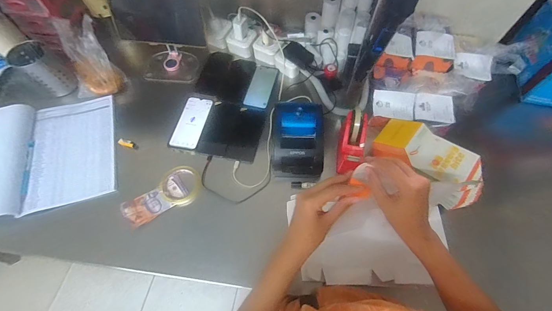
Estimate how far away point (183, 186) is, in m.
0.656
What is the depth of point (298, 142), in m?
0.621
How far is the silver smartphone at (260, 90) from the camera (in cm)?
80.4
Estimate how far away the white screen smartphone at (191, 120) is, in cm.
73.8
